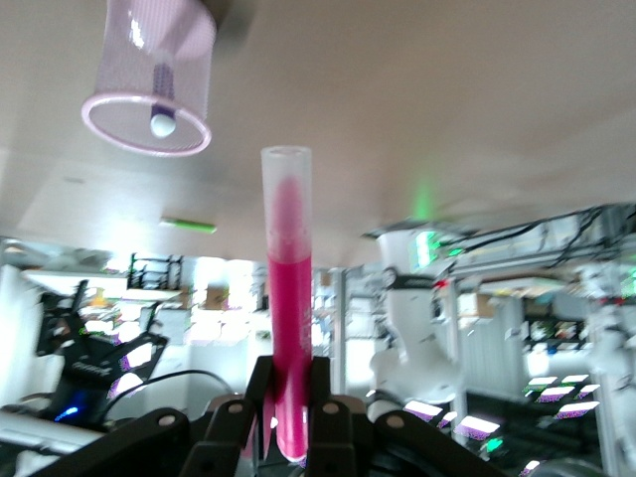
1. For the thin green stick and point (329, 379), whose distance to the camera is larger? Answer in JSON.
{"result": "thin green stick"}
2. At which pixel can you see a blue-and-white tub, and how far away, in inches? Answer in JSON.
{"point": null, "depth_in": null}
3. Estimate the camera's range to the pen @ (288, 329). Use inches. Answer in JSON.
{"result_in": 5.4}
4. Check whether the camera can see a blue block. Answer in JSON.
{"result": false}
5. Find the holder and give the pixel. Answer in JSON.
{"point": [184, 61]}
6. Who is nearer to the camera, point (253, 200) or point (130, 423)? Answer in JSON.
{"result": "point (130, 423)"}
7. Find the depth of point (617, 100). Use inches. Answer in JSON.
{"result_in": 16.1}
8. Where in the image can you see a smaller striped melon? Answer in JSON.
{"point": null}
